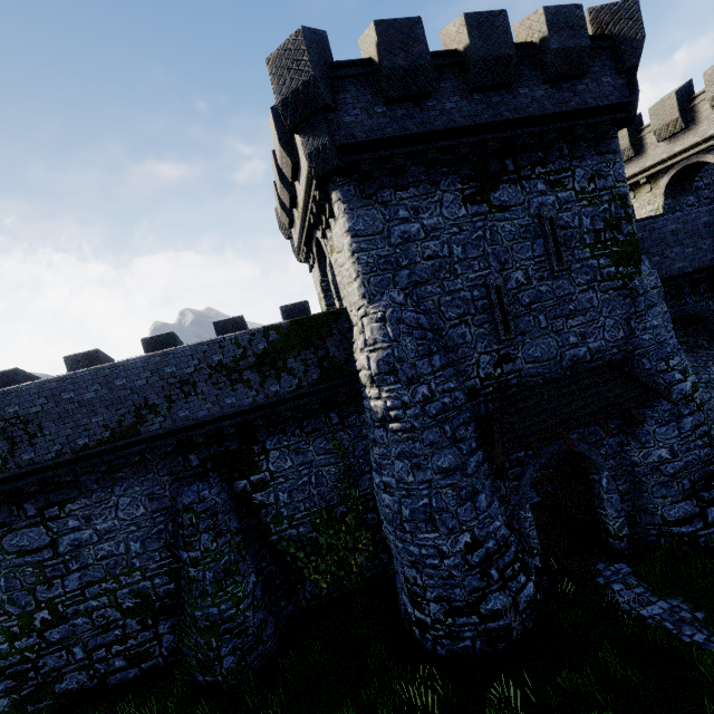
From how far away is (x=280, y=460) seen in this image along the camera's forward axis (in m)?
12.8

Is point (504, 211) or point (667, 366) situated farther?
point (667, 366)

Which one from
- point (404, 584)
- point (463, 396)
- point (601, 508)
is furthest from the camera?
point (601, 508)

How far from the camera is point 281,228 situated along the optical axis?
1928cm

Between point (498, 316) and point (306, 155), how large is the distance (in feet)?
23.5

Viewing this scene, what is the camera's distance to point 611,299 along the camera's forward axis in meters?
11.8

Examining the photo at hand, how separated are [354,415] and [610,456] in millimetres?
8798

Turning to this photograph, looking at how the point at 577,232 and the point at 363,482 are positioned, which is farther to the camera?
the point at 363,482

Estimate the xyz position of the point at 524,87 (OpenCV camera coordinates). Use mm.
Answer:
(4935, -7918, 10492)

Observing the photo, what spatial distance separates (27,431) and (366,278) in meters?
11.2

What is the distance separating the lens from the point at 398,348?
973 centimetres

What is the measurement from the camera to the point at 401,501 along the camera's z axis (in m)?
10.1

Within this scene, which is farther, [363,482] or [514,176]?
[363,482]

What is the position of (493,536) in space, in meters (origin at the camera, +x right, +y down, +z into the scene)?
(3.88, 5.08, 10.13)

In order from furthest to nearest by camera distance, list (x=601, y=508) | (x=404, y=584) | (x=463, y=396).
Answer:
(x=601, y=508)
(x=404, y=584)
(x=463, y=396)

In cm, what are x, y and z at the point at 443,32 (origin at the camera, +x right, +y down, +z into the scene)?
(254, -950, 1047)

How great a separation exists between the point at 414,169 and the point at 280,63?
14.3 feet

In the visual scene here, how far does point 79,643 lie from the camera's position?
11641 millimetres

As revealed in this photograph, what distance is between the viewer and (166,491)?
12.1 m

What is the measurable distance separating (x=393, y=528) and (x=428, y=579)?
63.3 inches

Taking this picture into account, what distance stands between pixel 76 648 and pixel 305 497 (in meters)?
8.59

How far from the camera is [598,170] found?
38.2ft

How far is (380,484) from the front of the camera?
10.7 m
